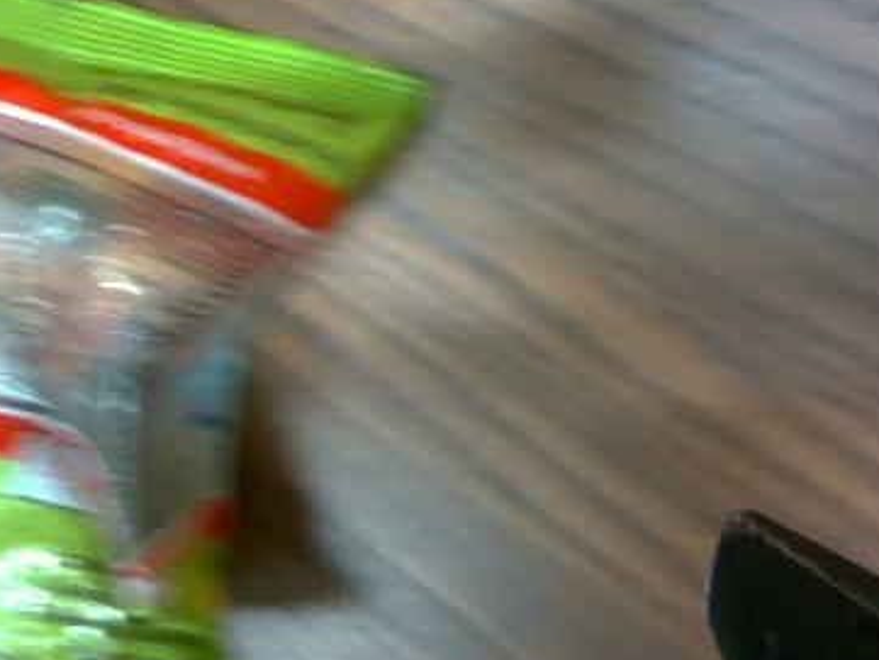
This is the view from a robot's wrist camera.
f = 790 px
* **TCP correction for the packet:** 0.059 m left, 0.021 m up
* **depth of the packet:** 0.160 m
